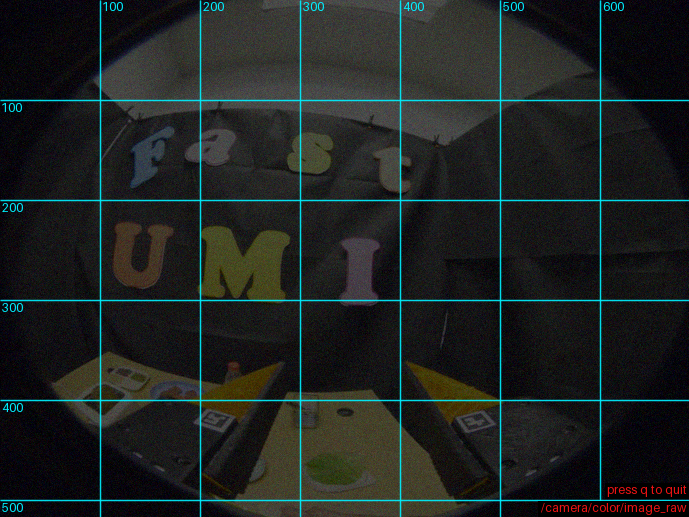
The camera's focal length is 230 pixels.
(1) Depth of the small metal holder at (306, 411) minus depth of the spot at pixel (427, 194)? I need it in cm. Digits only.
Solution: -49.5
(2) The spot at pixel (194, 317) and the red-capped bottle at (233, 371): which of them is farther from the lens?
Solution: spot at pixel (194, 317)
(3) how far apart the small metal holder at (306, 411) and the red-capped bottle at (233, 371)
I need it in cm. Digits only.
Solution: 24.0
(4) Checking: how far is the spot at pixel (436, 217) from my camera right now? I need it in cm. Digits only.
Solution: 97.9
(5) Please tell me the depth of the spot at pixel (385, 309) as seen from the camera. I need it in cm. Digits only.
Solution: 95.2
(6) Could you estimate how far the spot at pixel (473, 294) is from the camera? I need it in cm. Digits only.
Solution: 82.0
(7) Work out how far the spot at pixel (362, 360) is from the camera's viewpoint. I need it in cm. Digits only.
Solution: 91.3
